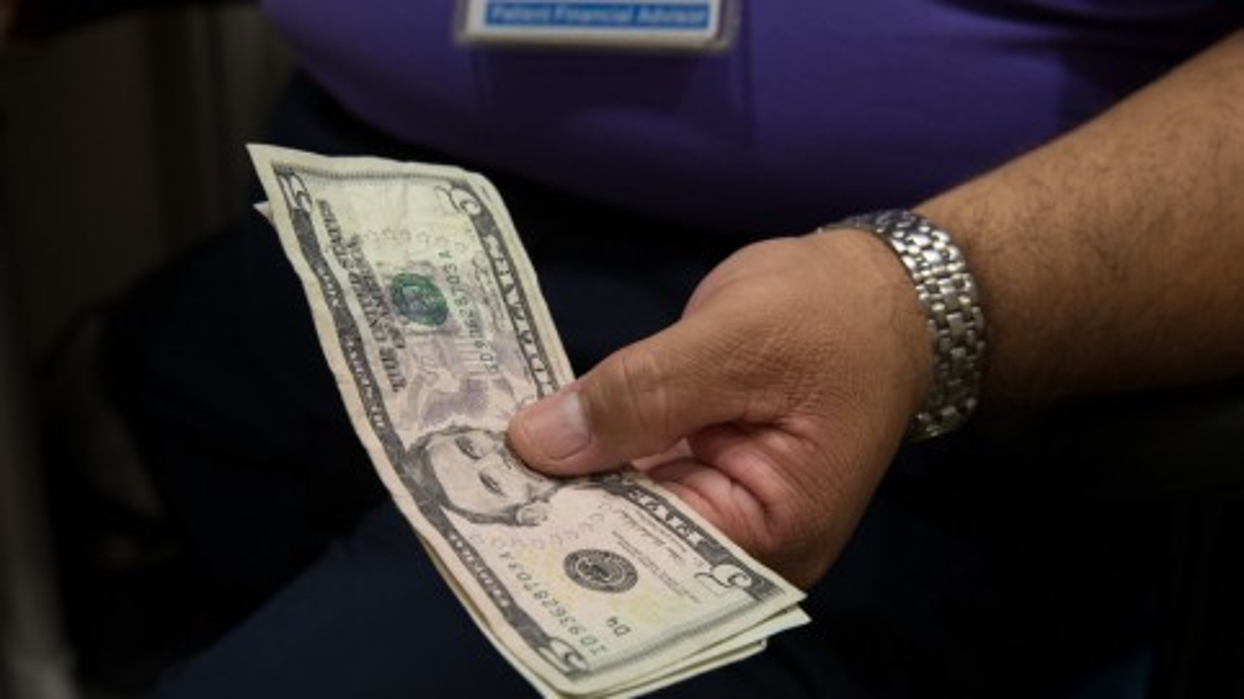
### distance camera the spot at pixel (703, 530)
0.679 meters.

### How far does the wristwatch lie from the point of view of this shot?
0.699 meters.

### distance camera the spot at pixel (822, 34)
0.770 meters.

